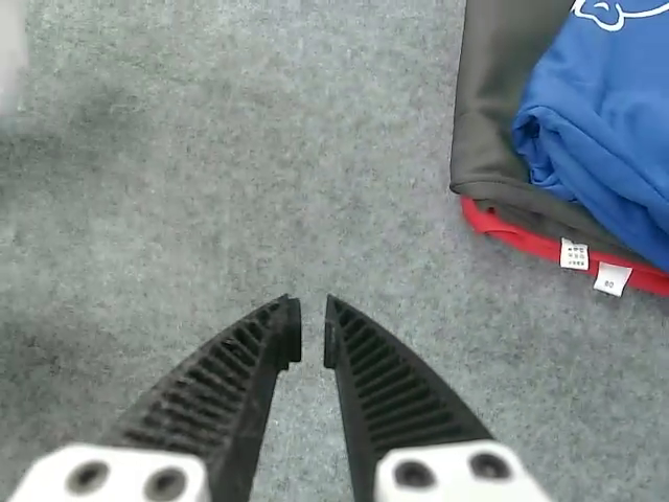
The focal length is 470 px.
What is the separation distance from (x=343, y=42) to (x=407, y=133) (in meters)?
0.072

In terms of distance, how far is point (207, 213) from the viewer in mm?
270

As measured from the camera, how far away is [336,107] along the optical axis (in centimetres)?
28.6

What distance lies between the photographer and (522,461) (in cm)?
24.0

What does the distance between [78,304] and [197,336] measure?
0.067m

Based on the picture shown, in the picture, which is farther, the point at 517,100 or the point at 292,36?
the point at 292,36

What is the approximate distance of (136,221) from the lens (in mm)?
269

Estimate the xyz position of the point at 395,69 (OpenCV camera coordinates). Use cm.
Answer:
(4.1, -10.8, 29.2)

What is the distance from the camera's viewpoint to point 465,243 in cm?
26.5

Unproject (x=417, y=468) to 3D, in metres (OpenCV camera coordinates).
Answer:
(0.014, 0.036, 0.077)

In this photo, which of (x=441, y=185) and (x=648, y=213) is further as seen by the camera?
(x=441, y=185)

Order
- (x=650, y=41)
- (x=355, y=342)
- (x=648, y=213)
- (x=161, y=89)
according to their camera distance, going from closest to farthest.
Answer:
(x=355, y=342)
(x=648, y=213)
(x=650, y=41)
(x=161, y=89)

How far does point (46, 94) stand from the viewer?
28.7cm

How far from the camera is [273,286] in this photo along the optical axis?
260mm

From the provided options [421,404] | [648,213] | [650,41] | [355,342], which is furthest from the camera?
[650,41]

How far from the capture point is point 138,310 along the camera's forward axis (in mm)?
257

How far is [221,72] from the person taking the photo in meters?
0.291

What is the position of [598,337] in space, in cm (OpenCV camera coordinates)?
(14.3, 4.9, 25.4)

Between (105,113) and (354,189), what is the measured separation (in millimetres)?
156

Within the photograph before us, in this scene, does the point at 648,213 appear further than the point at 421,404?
Yes

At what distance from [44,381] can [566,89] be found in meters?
0.296

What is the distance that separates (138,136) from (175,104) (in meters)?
0.029

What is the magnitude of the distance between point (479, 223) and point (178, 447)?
19.9 cm
